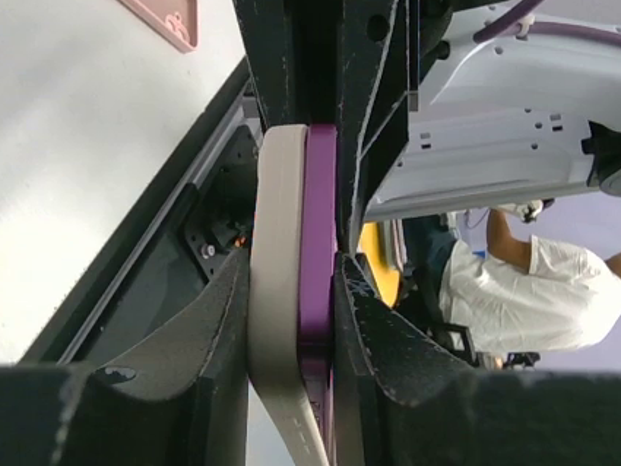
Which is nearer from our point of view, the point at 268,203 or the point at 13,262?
the point at 268,203

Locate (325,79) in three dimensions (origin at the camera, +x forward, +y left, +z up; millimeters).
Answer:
(212, -5, 58)

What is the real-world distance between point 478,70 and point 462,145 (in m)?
0.130

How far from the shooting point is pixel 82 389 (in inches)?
1.59

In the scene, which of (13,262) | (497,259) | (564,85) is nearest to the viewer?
(13,262)

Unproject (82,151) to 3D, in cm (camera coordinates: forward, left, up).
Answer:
(39.9, 16.1, 5.8)

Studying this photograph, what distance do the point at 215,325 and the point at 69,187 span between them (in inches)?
12.84

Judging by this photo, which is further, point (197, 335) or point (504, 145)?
point (504, 145)

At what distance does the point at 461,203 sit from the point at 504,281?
1553 mm

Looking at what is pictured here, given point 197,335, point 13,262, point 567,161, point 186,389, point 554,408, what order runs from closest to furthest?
point 554,408 → point 186,389 → point 197,335 → point 13,262 → point 567,161

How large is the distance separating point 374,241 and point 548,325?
1113mm

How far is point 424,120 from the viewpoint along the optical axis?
1.583ft

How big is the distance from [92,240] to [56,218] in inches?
1.44

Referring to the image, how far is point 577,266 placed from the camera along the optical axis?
6.180ft

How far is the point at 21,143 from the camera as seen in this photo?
0.347 meters

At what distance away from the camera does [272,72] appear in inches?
7.81

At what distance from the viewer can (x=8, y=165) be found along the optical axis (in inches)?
13.25

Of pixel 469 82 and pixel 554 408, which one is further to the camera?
pixel 469 82

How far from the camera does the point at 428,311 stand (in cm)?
209.4

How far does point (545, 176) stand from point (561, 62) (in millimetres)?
132

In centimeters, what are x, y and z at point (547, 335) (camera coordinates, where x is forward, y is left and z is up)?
(195.9, -79.4, -34.1)

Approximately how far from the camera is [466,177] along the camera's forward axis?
48.5 cm

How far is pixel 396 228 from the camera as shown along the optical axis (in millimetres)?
1157
